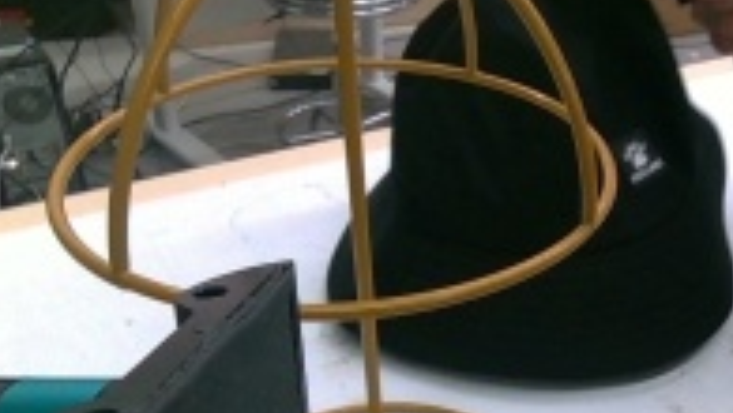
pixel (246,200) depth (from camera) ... 60.8 centimeters.
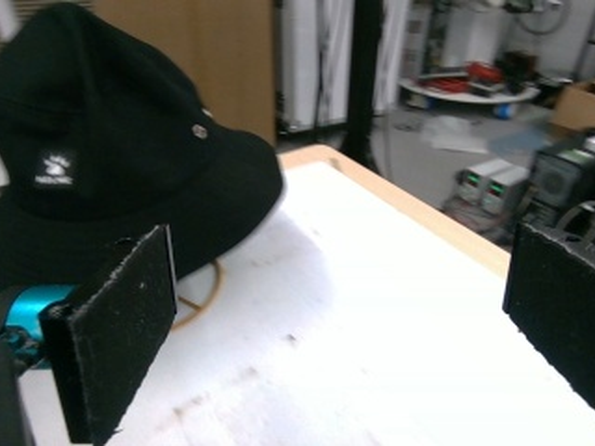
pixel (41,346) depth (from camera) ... 6.7 centimeters.
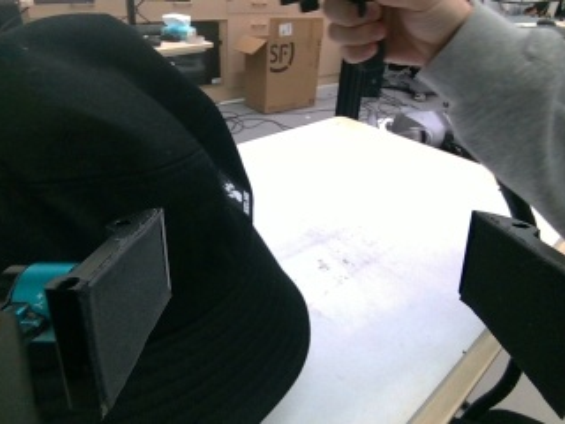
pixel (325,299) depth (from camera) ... 42.7 centimeters.
